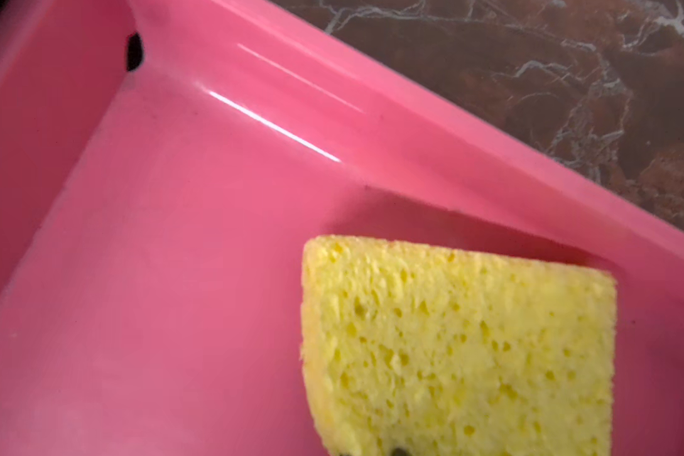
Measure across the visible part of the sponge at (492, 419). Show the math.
Physical span ≈ 7.4 cm
Edges: (312, 415), (611, 423)
Apparent span = sqrt((611 - 312)^2 + (423 - 415)^2) = 299 px
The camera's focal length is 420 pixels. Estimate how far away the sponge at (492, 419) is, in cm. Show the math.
Distance = focal length * physical span / apparent span = 420 * 7.4 / 299 = 10.4 cm
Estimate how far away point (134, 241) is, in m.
0.116
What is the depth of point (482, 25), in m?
0.251
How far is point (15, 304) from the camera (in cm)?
11.0
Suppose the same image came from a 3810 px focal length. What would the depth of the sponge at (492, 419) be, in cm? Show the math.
Distance = focal length * physical span / apparent span = 3810 * 7.4 / 299 = 94.3 cm
